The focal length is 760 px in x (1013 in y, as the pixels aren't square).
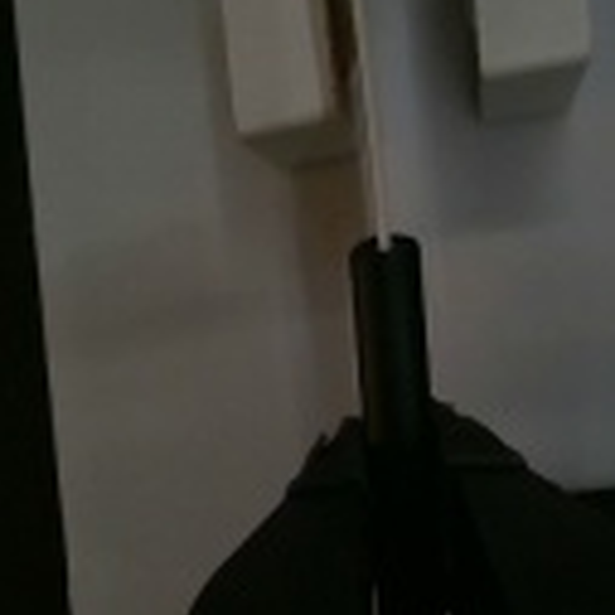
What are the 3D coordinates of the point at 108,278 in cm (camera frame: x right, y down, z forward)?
(-4.9, -0.5, 19.5)

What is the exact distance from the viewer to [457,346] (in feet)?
0.573

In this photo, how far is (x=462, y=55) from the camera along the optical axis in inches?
6.84

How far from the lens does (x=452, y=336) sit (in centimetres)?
17.5

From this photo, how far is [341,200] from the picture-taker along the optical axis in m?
0.181

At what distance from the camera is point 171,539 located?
191mm

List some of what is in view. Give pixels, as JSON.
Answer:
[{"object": "blade", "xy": [365, 128]}]

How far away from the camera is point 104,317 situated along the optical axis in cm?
19.5

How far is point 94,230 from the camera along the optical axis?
19.6 cm

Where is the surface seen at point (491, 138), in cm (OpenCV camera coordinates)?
(4.2, -2.9, 17.2)

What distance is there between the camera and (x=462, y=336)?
174mm
